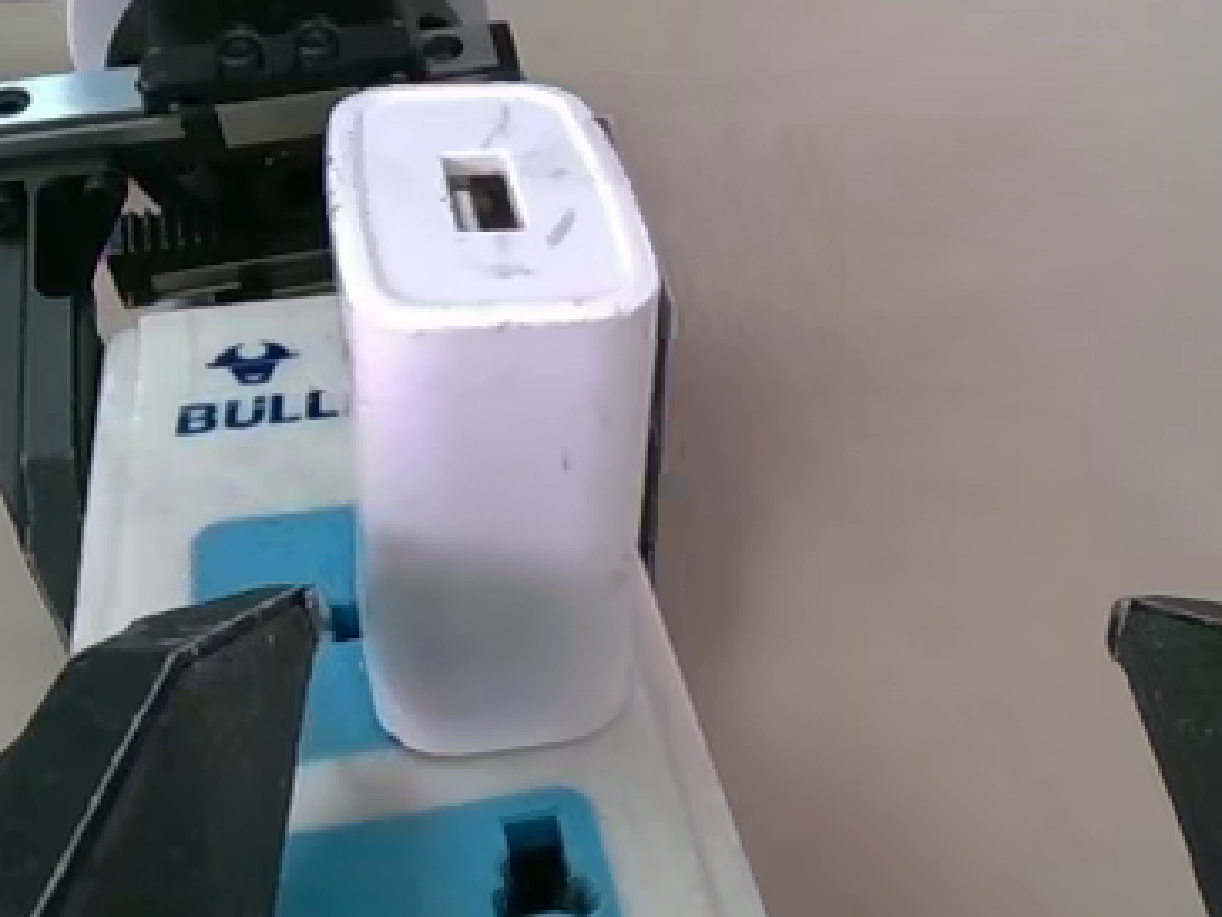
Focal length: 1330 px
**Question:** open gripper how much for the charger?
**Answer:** about 26 mm

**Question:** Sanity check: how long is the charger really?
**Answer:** about 65 mm

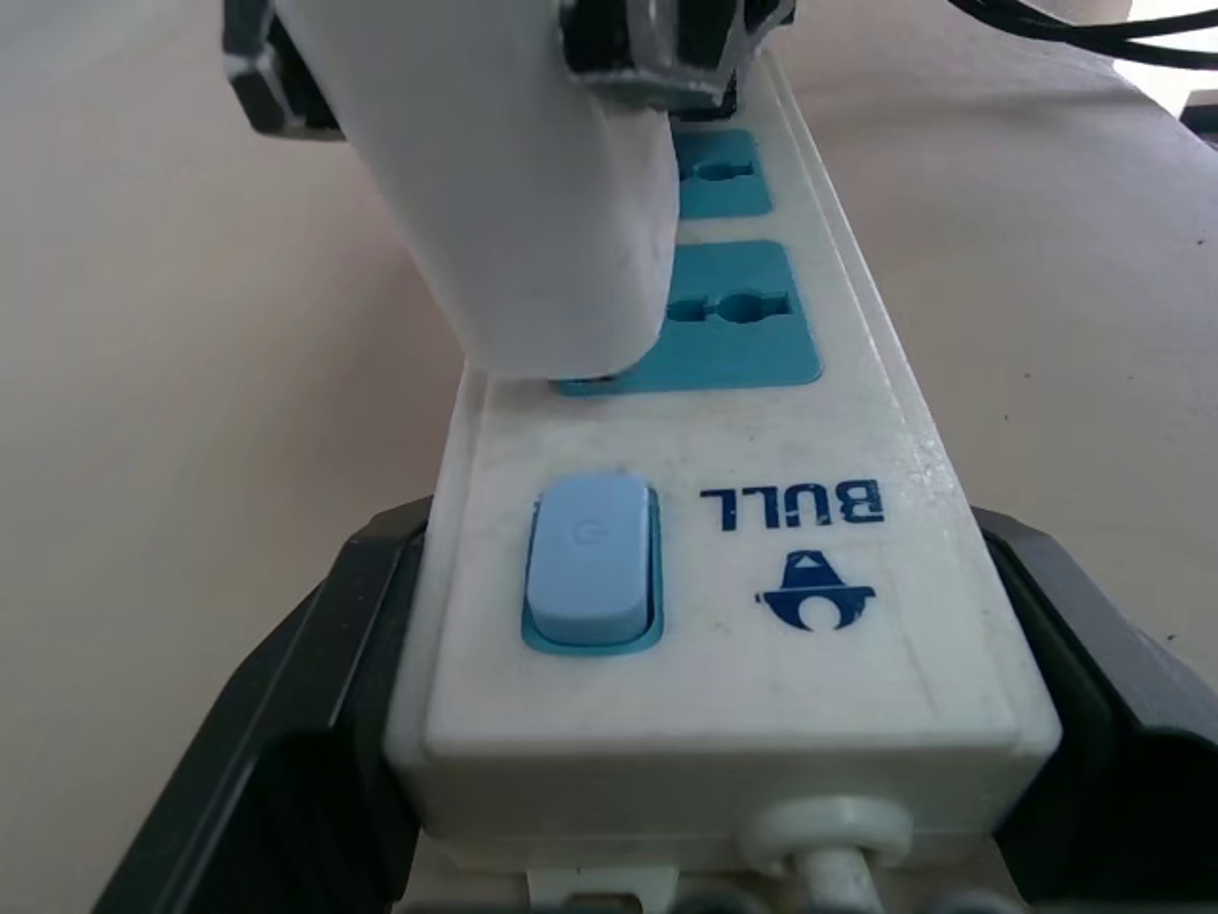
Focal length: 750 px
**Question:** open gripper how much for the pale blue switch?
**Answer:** about 11 mm

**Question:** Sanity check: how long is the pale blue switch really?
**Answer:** about 17 mm

